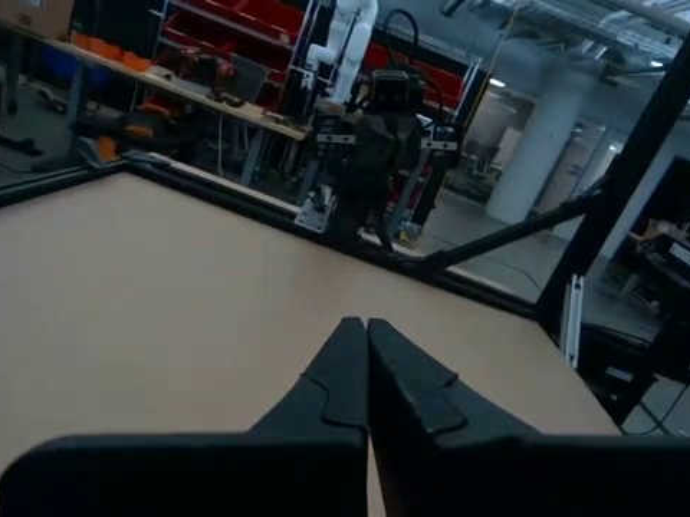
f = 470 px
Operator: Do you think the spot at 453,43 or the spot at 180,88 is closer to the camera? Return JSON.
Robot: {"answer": "spot at 180,88"}
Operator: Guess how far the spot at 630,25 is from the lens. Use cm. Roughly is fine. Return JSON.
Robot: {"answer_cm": 455}
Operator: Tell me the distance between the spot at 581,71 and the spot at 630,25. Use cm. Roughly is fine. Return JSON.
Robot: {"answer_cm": 56}
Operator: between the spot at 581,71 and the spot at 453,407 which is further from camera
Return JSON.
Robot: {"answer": "spot at 581,71"}
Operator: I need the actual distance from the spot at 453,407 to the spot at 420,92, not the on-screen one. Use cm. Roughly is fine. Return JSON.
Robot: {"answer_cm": 59}
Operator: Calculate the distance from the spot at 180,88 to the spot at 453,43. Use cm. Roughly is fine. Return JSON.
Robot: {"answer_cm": 298}
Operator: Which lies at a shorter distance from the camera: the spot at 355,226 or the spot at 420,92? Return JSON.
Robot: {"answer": "spot at 420,92"}
